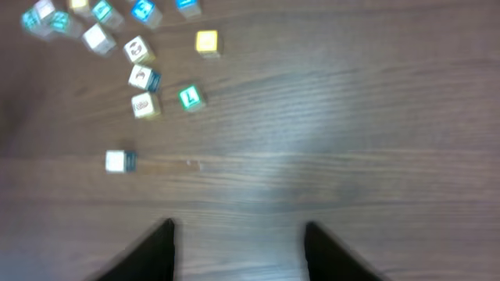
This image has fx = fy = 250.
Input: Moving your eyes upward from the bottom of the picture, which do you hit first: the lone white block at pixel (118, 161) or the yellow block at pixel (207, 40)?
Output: the lone white block
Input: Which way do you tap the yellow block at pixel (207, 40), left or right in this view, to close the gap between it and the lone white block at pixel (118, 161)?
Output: left
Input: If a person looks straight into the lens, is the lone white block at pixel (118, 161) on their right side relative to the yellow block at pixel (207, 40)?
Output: yes
